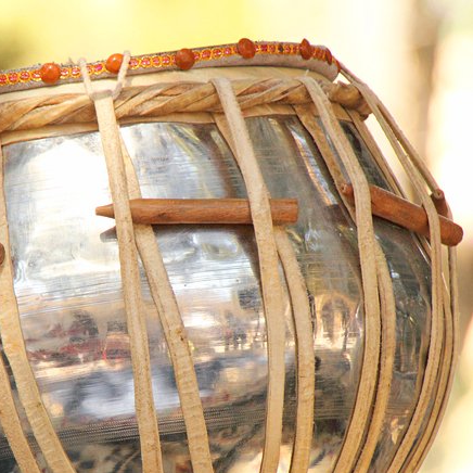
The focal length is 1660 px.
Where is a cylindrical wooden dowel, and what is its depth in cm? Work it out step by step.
Location: (203, 211)
Edges: (97, 211), (296, 211)
Apparent span = 296 − 97 = 199 px
Physical span ≈ 8.0 cm
Depth = focal length × physical span / apparent span = 1660 × 8.0 / 199 = 66.7 cm
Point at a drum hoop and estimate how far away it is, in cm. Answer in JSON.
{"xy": [80, 113], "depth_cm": 69.3}
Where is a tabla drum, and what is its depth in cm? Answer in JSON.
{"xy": [129, 327], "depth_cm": 65.8}
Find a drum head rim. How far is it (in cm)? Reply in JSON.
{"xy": [73, 73], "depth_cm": 70.1}
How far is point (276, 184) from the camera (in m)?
0.693
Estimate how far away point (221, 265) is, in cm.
67.0
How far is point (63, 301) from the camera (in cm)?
66.8
